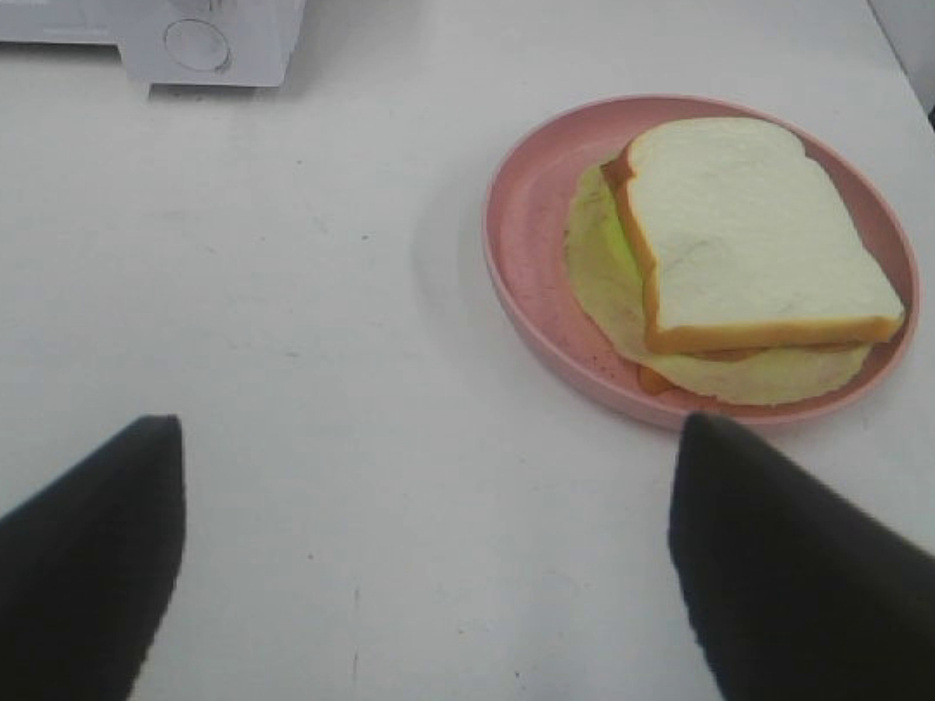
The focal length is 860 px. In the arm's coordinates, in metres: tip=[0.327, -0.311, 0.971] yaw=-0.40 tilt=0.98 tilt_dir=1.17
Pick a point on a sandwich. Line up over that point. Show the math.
Sandwich: at (721, 267)
Going straight down, the gripper lands: below the picture
Offset right in the picture ~ 0.135 m
Offset up in the picture ~ 0.173 m
Picture right, in the arm's axes = (cos(yaw), sin(yaw)) = (cos(-0.40), sin(-0.40)) = (0.921, -0.389)
Picture up, in the arm's axes = (-sin(yaw), cos(yaw)) = (0.389, 0.921)
Move = offset right * picture right + offset up * picture up = 0.135 * (0.921, -0.389) + 0.173 * (0.389, 0.921) = (0.192, 0.107) m
Goal = tip + move = (0.327, -0.311) + (0.192, 0.107) = (0.519, -0.204) m
Length of the move = sqrt(0.192**2 + 0.107**2) = 0.220 m
Lined up before the move (within 0.02 m)? 0.220 >= 0.02, so no
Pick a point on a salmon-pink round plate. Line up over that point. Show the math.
Salmon-pink round plate: at (532, 186)
Going straight down, the gripper lands: below the picture
Offset right in the picture ~ 0.064 m
Offset up in the picture ~ 0.258 m
Picture right, in the arm's axes = (cos(yaw), sin(yaw)) = (cos(-0.40), sin(-0.40)) = (0.921, -0.389)
Picture up, in the arm's axes = (-sin(yaw), cos(yaw)) = (0.389, 0.921)
Move = offset right * picture right + offset up * picture up = 0.064 * (0.921, -0.389) + 0.258 * (0.389, 0.921) = (0.159, 0.213) m
Goal = tip + move = (0.327, -0.311) + (0.159, 0.213) = (0.486, -0.098) m
Length of the move = sqrt(0.159**2 + 0.213**2) = 0.266 m
Lined up before the move (within 0.02 m)? 0.266 >= 0.02, so no
